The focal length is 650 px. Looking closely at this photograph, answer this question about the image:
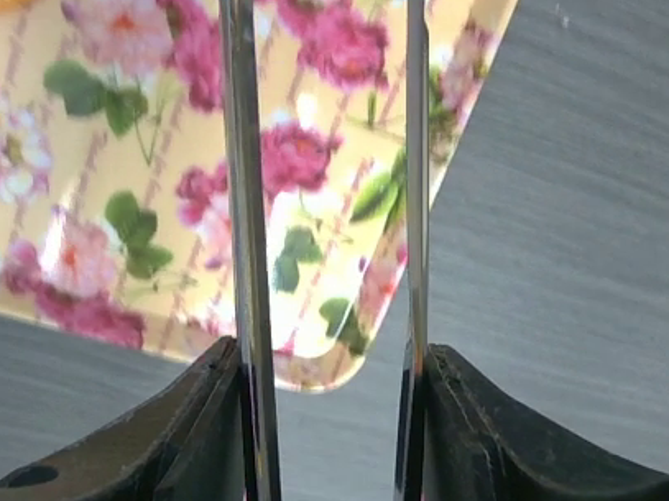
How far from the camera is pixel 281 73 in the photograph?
0.808 ft

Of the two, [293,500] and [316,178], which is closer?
[316,178]

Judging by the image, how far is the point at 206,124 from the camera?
248 mm

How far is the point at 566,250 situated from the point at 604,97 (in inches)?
2.67

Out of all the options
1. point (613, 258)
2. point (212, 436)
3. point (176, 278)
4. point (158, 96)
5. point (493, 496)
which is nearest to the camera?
point (493, 496)

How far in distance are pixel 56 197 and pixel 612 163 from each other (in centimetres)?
23.1

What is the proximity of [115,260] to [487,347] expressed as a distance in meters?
0.169

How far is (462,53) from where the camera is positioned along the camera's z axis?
251 mm

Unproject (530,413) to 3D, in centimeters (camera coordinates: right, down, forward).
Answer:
(3.0, 2.5, 9.6)

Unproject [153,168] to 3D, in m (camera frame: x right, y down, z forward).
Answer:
(-0.069, -0.031, 0.251)

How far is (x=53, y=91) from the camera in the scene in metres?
0.238

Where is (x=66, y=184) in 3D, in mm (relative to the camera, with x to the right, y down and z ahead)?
(-102, -25, 249)

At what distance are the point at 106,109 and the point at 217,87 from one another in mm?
42

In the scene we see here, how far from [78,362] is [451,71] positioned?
0.196 metres

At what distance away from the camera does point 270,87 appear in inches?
9.74

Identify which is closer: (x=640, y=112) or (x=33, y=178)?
(x=33, y=178)

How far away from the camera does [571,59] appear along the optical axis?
0.865ft

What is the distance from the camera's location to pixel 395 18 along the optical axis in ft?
0.808

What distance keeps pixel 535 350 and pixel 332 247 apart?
4.45 inches

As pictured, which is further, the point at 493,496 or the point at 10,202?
the point at 10,202

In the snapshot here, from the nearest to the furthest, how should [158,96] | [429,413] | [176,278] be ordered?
1. [429,413]
2. [158,96]
3. [176,278]

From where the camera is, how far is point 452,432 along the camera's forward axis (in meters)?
0.099

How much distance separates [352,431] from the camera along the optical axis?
305 millimetres
